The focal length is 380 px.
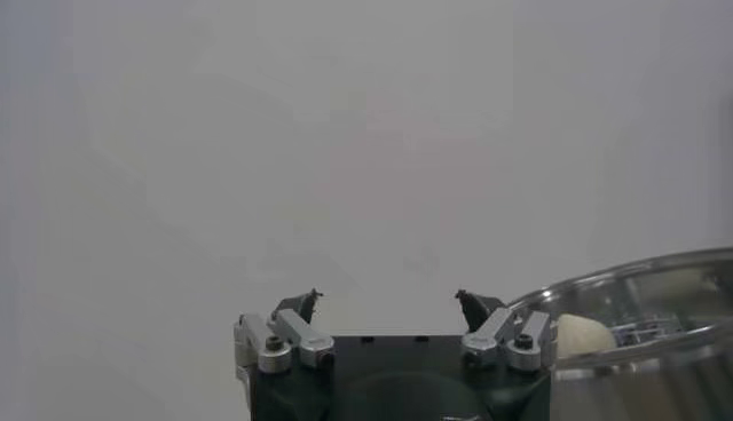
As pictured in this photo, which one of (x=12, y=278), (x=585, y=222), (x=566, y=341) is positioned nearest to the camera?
(x=566, y=341)

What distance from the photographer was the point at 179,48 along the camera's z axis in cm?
62.8

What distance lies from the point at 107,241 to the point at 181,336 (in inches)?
7.50

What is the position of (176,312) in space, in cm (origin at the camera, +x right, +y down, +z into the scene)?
(-30.6, 16.1, 59.8)

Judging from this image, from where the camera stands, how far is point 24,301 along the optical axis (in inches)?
22.24

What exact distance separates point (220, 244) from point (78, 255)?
0.213m

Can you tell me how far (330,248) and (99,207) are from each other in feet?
1.222

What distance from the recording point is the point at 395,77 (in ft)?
2.258

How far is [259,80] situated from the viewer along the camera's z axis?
646 millimetres

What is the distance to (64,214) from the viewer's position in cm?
58.3

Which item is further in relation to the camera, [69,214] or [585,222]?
[585,222]

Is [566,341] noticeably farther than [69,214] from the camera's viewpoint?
No

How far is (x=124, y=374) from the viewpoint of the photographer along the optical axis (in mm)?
579

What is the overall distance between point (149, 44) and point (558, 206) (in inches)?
30.81

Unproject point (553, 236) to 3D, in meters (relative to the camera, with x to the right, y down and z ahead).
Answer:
(0.350, 0.045, 0.708)

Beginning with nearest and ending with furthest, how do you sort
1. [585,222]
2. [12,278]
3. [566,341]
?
[566,341] → [12,278] → [585,222]

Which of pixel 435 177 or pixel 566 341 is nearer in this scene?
pixel 566 341

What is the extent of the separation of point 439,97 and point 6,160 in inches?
28.05

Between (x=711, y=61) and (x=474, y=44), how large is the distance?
574mm

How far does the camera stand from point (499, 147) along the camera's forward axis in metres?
0.712

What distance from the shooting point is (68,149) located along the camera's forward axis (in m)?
0.589

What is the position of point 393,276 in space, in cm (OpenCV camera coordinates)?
(4.3, 11.1, 65.2)

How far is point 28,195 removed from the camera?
1.891 feet
